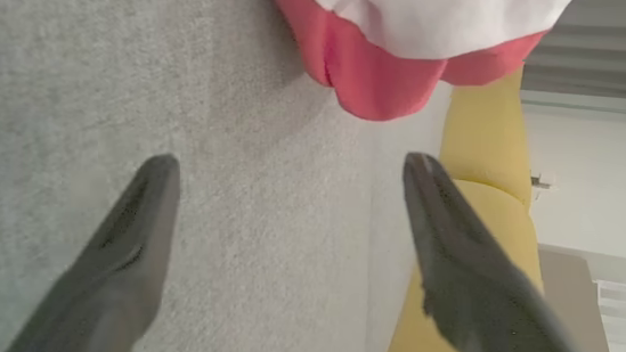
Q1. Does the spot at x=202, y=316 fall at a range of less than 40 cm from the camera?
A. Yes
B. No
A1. A.

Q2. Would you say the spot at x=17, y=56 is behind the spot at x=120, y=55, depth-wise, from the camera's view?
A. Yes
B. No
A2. B.

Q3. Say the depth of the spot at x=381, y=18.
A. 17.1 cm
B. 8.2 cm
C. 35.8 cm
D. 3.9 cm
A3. A.

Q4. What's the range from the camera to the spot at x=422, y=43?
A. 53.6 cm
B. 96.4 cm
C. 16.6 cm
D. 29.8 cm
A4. C.

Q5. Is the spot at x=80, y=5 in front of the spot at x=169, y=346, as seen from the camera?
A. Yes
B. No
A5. A.

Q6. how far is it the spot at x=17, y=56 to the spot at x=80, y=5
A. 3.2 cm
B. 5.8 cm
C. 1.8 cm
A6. C.

